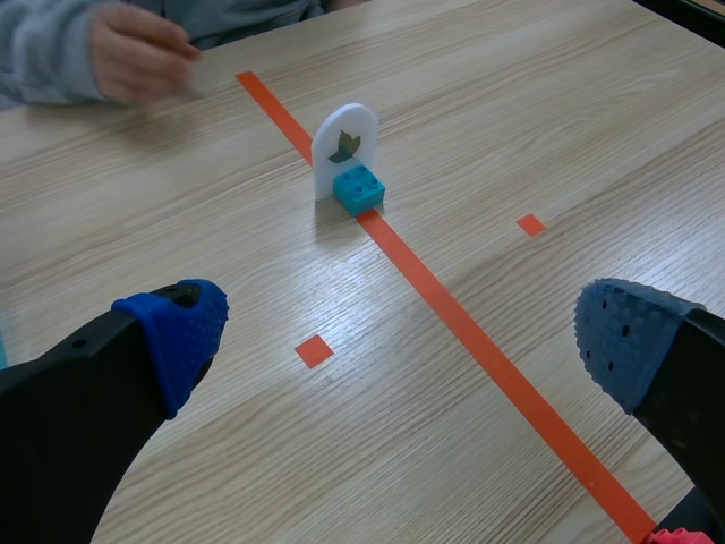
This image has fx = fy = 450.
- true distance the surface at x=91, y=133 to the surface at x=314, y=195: 22.6 centimeters
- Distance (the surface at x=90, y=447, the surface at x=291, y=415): 22.4 centimeters
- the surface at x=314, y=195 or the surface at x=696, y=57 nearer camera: the surface at x=314, y=195
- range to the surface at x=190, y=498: 26.2 centimeters
